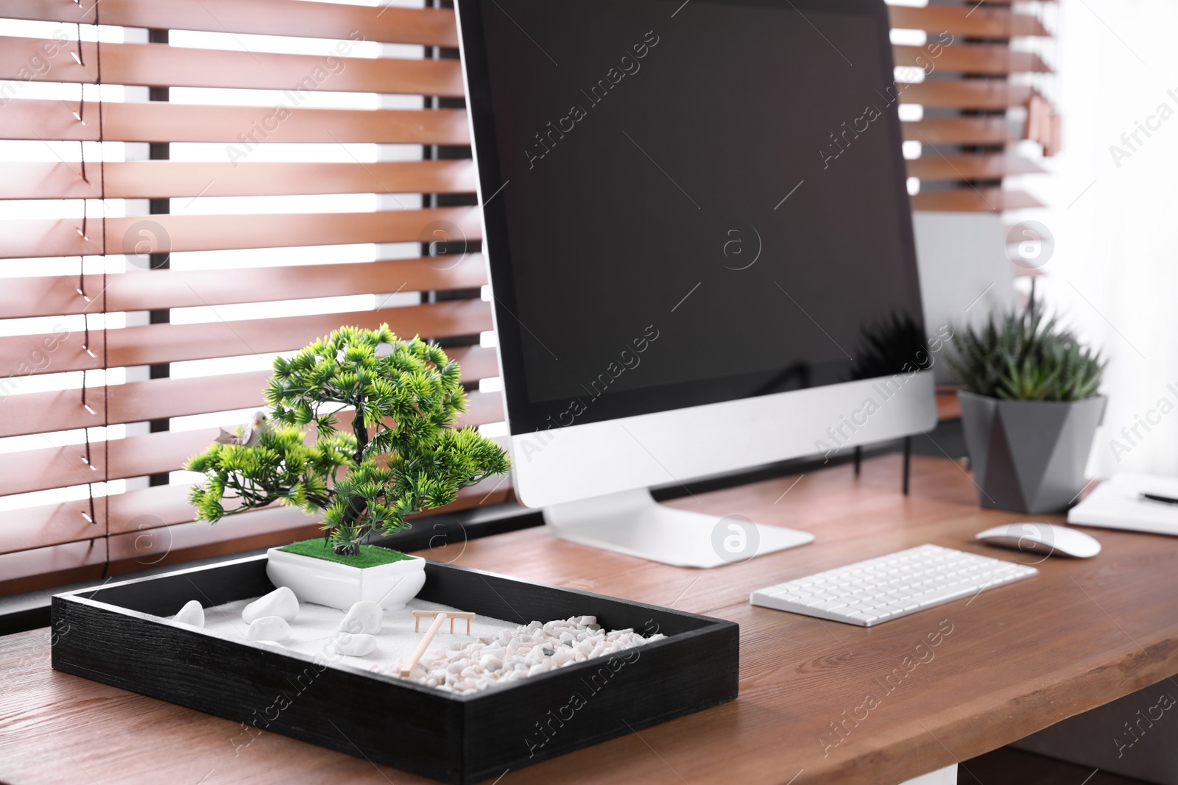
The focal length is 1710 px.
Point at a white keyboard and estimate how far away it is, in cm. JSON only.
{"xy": [889, 585], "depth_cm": 135.0}
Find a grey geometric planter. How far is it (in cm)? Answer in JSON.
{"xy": [1028, 449], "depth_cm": 160.0}
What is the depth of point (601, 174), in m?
1.367
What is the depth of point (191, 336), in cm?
139.4
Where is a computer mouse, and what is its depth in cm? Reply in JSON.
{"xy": [1042, 539], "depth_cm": 146.5}
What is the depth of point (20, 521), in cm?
132.5
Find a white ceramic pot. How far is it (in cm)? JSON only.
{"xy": [345, 580], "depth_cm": 121.3}
